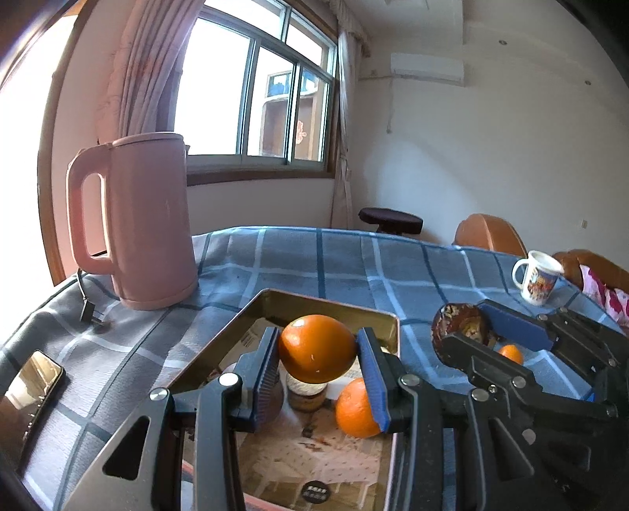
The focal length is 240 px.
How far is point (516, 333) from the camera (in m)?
0.104
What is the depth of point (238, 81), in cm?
109.4
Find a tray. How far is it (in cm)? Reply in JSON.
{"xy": [387, 326], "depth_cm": 23.8}
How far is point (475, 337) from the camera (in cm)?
10.6
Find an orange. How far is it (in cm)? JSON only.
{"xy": [317, 348], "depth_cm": 10.2}
